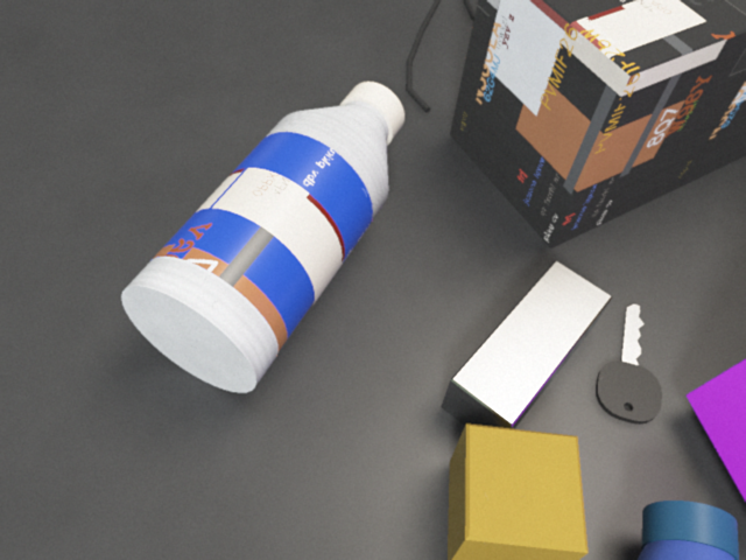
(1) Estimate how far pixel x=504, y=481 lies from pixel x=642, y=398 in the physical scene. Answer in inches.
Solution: 3.7
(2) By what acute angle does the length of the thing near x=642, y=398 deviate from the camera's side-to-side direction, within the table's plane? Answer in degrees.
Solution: 73
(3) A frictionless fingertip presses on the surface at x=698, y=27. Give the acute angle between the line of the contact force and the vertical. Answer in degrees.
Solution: 0
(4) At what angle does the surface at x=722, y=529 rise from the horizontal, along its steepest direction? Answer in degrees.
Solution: 18
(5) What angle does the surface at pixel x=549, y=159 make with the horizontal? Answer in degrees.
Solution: 90
